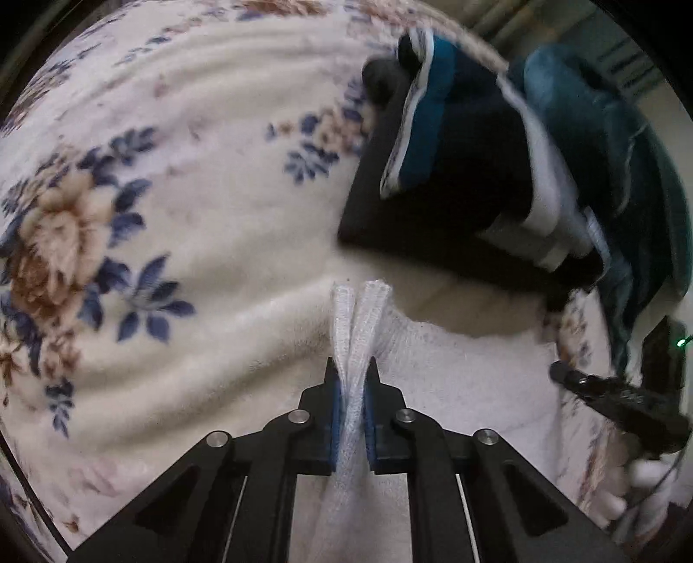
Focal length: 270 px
| pixel of the blanket | (195, 242) |
| measured depth of point (196, 351) | 135 mm |
| far object point (249, 135) vs the white knit @ (455, 381) | The white knit @ (455, 381) |
